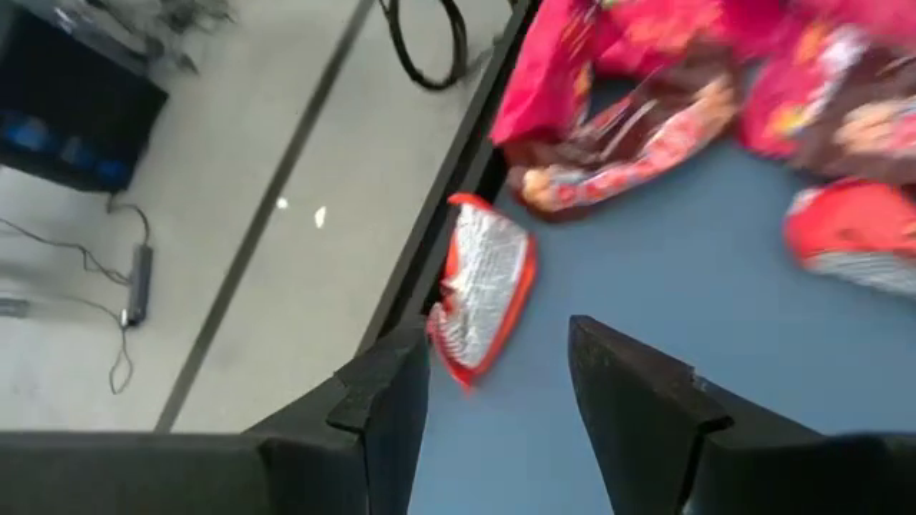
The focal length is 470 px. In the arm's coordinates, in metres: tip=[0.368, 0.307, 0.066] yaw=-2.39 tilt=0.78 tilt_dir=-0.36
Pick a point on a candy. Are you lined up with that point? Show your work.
Candy: pixel (480, 286)
Going straight down, the gripper lands at: (565, 370)
Error right in the picture ≈ -0.022 m
Error up in the picture ≈ 0.028 m
Picture right, in the arm's axes = (cos(yaw), sin(yaw)) = (cos(-2.39), sin(-2.39)) = (-0.731, -0.683)
Picture up, in the arm's axes = (-sin(yaw), cos(yaw)) = (0.683, -0.731)
Move = error right × picture right + error up × picture up = -0.022 × (-0.731, -0.683) + 0.028 × (0.683, -0.731) = (0.035, -0.005) m
Target = tip + move = (0.368, 0.307) + (0.035, -0.005) = (0.403, 0.302) m
Length of the move = √(0.035² + (-0.005)²) = 0.035 m
Lined up (within 0.02 m)? 0.035 ≥ 0.02, so no
